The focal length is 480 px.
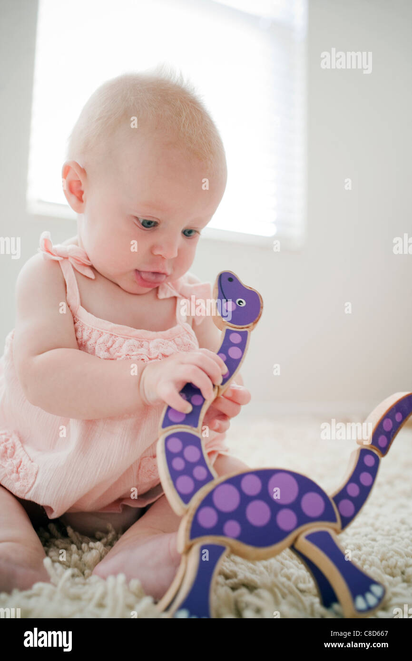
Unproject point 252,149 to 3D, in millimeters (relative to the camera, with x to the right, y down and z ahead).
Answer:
(181, -708, 1871)

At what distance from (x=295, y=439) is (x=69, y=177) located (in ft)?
3.28

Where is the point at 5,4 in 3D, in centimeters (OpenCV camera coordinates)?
(-57, -93, 137)

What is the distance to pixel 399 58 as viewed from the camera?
1974mm

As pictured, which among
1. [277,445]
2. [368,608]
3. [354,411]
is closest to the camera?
[368,608]

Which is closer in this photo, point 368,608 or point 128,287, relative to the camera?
point 368,608

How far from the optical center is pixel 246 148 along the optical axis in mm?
1854

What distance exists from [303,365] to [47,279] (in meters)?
1.42

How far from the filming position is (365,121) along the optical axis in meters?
1.98

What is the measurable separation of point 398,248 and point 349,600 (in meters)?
1.91

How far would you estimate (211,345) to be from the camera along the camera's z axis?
2.48 ft

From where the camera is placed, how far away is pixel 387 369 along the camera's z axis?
2029 millimetres

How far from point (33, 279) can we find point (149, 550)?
34 centimetres

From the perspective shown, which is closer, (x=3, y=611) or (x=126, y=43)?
(x=3, y=611)

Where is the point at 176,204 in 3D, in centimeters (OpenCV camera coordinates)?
(-3, -15, 56)

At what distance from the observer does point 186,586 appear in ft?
1.14

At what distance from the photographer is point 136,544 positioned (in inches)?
19.6

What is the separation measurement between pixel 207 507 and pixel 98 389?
0.20 metres

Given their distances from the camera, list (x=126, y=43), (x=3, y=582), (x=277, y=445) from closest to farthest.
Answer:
(x=3, y=582)
(x=277, y=445)
(x=126, y=43)

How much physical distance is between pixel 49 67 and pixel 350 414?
5.26 ft

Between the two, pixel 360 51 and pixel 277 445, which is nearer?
pixel 277 445

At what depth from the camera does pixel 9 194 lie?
4.52ft
